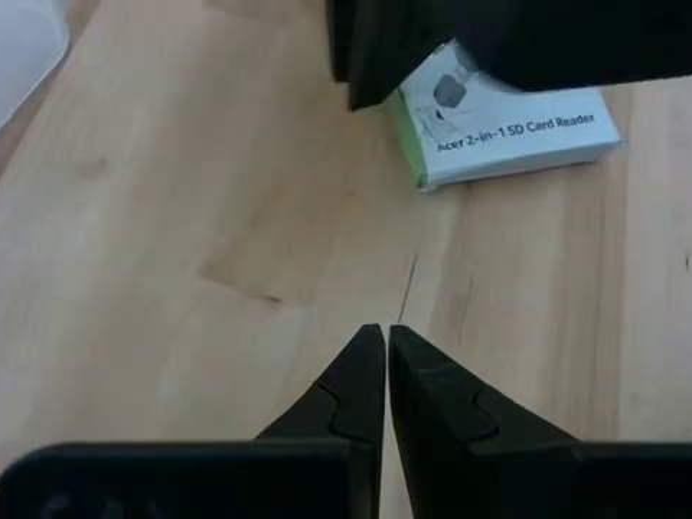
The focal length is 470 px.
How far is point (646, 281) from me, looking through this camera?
Maybe 190 mm.
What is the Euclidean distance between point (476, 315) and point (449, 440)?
Best guess: 122 mm.
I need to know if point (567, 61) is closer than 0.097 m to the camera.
yes
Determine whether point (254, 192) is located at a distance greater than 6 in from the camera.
yes
